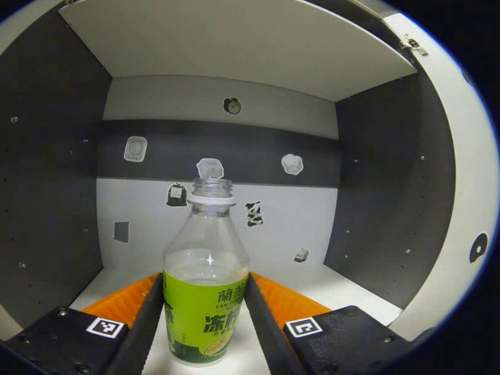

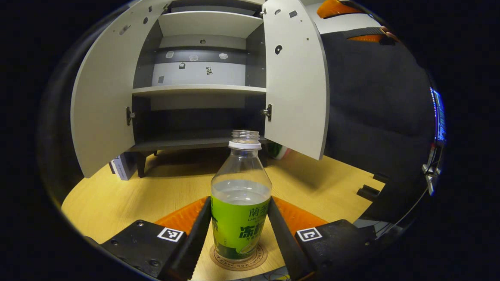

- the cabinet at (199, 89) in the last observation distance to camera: 38.3 centimeters
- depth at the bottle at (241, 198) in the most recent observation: 10.4 centimeters
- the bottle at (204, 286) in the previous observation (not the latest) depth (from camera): 9.8 centimeters
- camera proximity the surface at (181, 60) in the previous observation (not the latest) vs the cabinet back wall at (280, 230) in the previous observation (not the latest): The surface at (181, 60) in the previous observation (not the latest)
